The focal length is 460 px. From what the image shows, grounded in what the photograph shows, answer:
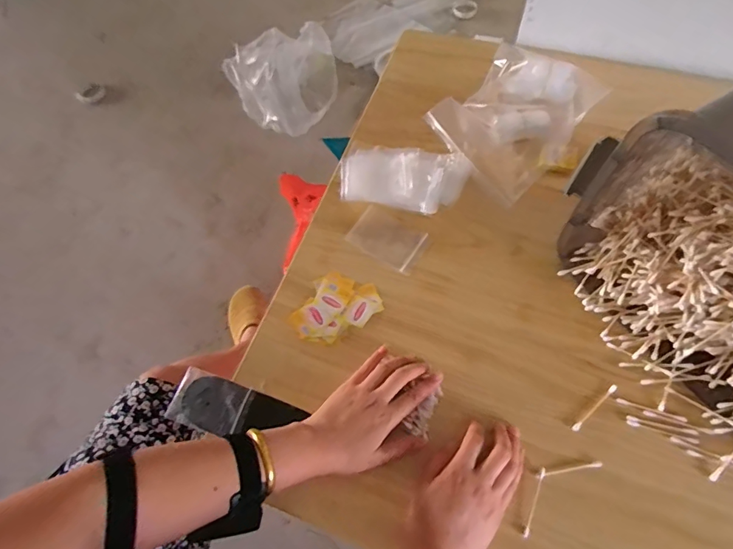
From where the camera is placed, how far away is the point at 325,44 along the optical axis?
141.5 cm

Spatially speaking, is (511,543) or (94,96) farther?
(94,96)

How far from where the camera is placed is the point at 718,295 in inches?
18.86

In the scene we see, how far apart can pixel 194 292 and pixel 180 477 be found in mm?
862

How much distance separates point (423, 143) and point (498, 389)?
0.392m

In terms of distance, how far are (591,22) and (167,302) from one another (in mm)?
1097

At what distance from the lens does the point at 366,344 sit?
0.580 metres

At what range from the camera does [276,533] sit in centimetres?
91.2

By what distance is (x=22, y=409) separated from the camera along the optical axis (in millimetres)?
1041

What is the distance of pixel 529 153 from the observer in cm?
66.5

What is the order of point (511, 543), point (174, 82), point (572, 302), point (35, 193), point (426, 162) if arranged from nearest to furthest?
1. point (511, 543)
2. point (572, 302)
3. point (426, 162)
4. point (35, 193)
5. point (174, 82)

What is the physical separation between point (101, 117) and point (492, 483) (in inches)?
51.24

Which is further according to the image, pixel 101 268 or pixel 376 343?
pixel 101 268

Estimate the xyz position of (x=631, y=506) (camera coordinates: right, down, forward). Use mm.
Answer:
(272, 239, 470)

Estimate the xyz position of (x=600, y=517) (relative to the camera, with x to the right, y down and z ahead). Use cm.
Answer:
(23.9, 24.7, 46.7)

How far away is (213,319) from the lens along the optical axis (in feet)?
3.792

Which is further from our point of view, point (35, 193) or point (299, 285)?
point (35, 193)

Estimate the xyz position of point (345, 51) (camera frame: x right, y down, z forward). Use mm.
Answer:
(-71, -757, 1557)

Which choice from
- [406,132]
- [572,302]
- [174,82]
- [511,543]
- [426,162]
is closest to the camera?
[511,543]

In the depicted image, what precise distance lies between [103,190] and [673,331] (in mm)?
1246

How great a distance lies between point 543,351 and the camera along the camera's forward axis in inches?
22.05

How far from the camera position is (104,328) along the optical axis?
1.144m

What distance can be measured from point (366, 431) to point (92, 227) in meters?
1.059
